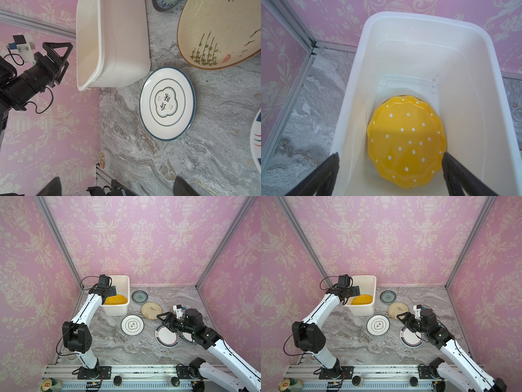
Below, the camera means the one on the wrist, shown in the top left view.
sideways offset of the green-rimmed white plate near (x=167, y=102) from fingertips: 13.5 cm to the right.
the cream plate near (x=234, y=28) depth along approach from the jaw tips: 20.5 cm.
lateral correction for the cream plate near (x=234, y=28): Right.
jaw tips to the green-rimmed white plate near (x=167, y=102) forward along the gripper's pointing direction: 26.3 cm.
